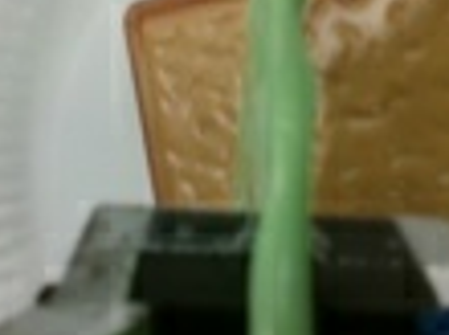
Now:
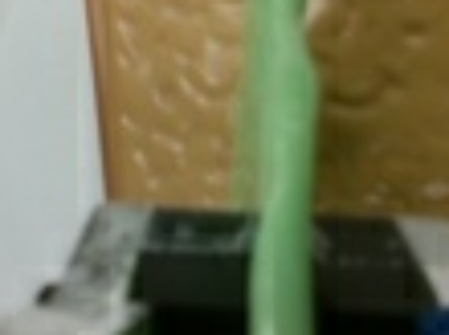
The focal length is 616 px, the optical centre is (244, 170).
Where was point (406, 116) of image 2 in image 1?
[412, 121]
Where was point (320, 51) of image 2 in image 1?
[332, 74]
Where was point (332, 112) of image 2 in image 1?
[348, 125]
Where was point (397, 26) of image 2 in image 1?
[396, 46]
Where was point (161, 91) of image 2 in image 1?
[200, 127]
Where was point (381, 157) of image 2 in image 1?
[395, 159]
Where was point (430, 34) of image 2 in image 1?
[424, 49]
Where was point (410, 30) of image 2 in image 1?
[407, 48]
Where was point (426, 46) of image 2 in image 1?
[422, 60]
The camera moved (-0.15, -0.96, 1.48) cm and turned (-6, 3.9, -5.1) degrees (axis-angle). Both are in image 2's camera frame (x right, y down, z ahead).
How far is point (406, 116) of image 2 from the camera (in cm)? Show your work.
Same point in image 1: (412, 121)
Lens distortion: small
With the camera's turn undone = (412, 121) rotated by (6, -3.9, 5.1) degrees = (376, 70)
Parallax in y = 70 − 116 = -46 px
Pixels from centre = 70 − 170 = -100 px
Depth = (focal length × move down − pixels from centre × move ahead) ÷ parallax = (616 × (-0.96) − (-100) × 1.48) ÷ (-46) = (-591.36 − (-148)) ÷ (-46) = -443.36 ÷ (-46) = 9.6 cm
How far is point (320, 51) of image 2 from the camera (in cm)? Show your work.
Same point in image 1: (332, 74)
Lens distortion: small
With the camera's turn undone = (332, 74) rotated by (6, -3.9, 5.1) degrees = (302, 14)
Parallax in y = 14 − 51 = -37 px
Pixels from centre = 14 − 170 = -156 px
Depth = (focal length × move down − pixels from centre × move ahead) ÷ parallax = (616 × (-0.96) − (-156) × 1.48) ÷ (-37) = (-591.36 − (-230.88)) ÷ (-37) = -360.48 ÷ (-37) = 9.7 cm
